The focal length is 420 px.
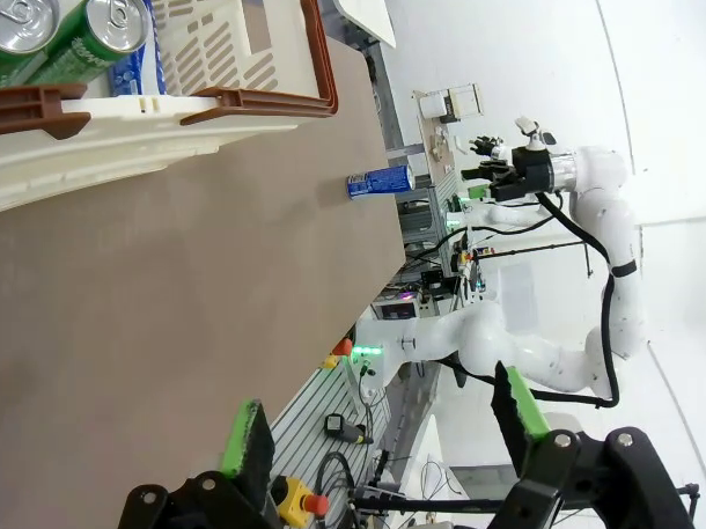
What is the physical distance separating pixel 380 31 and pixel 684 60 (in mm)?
4136

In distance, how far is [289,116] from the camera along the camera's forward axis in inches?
10.52

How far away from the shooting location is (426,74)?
4.30m

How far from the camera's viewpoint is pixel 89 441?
28.0 cm

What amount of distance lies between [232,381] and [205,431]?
72 millimetres

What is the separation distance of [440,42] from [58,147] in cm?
474.2

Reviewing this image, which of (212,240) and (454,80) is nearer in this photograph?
(212,240)

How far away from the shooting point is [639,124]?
139.79 inches

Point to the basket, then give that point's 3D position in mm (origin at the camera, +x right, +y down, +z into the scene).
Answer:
(159, 110), at (-83, -66, 158)

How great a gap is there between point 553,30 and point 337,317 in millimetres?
4375

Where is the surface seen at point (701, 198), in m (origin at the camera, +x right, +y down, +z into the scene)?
(3.859, -0.755, 3.459)

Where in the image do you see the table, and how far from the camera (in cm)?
(296,208), 65.6 cm

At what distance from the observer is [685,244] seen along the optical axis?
3.69 meters

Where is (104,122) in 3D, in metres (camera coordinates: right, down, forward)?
(-0.096, -0.055, 0.136)

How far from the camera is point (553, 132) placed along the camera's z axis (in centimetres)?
398.2

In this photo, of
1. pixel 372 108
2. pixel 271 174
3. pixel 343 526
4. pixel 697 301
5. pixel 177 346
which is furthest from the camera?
pixel 697 301

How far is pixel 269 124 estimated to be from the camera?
29.5 cm

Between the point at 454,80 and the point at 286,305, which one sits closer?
the point at 286,305

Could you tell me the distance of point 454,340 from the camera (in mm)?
991
